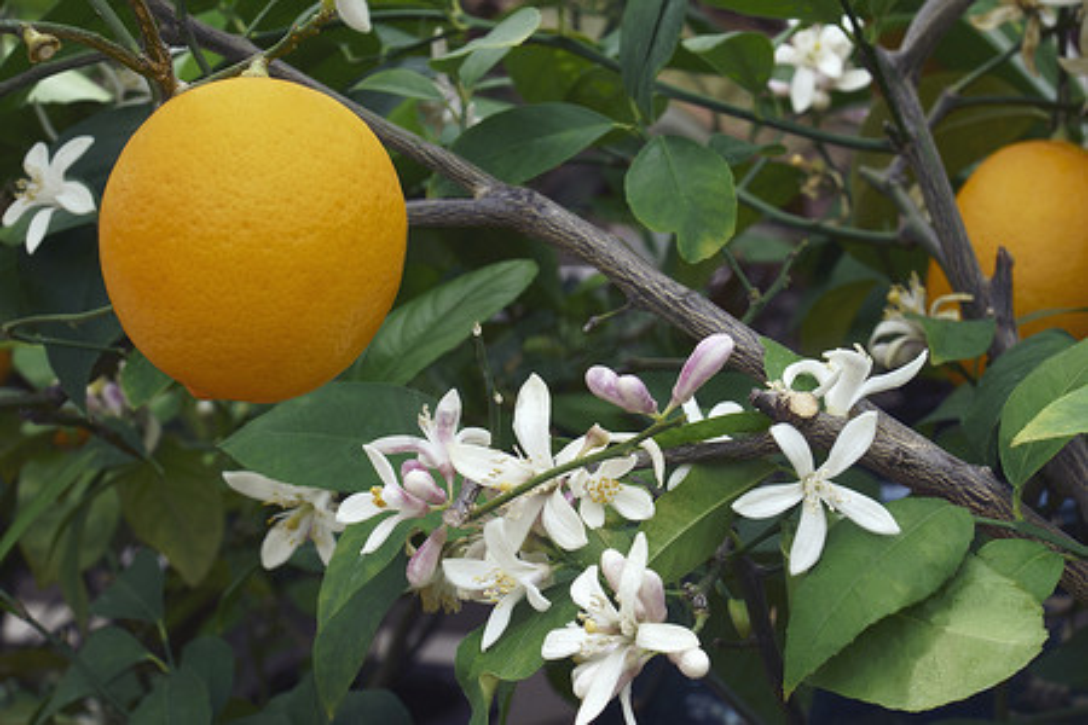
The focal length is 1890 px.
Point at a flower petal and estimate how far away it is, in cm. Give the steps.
Pixel: (535, 421)
Edges: (530, 375), (537, 465)
Apparent size = √((537 - 530)² + (465 - 375)²) = 90 px
Real size ≈ 2.0 cm
Depth = focal length × real size / apparent size = 1890 × 2.0 / 90 = 42.0 cm
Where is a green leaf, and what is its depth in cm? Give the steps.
Pixel: (941, 644)
Edges: (816, 685), (1040, 605)
Apparent size = √((1040 - 816)² + (685 - 605)²) = 238 px
Real size ≈ 4.9 cm
Depth = focal length × real size / apparent size = 1890 × 4.9 / 238 = 38.9 cm
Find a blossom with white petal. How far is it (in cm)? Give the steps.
Pixel: (528, 470)
Edges: (518, 392), (562, 547)
Apparent size = √((562 - 518)² + (547 - 392)²) = 161 px
Real size ≈ 3.5 cm
Depth = focal length × real size / apparent size = 1890 × 3.5 / 161 = 41.1 cm
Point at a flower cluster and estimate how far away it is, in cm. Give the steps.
Pixel: (818, 66)
Edges: (779, 95), (849, 39)
Apparent size = √((849 - 779)² + (95 - 39)²) = 90 px
Real size ≈ 3.1 cm
Depth = focal length × real size / apparent size = 1890 × 3.1 / 90 = 65.1 cm
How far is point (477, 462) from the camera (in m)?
0.41
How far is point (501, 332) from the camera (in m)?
0.77
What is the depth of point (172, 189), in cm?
39.9
